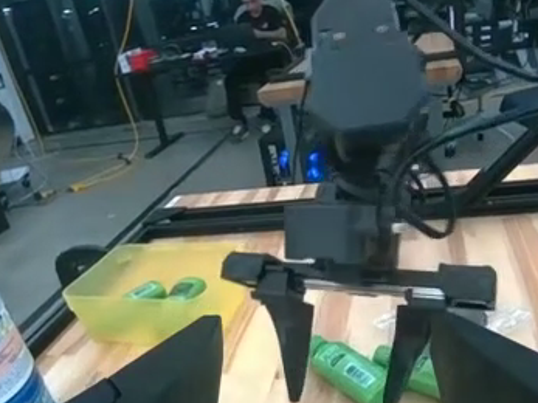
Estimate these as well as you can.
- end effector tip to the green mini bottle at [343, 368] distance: 34.7 cm
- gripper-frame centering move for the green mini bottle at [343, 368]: 3.9 cm right, then 19.9 cm down
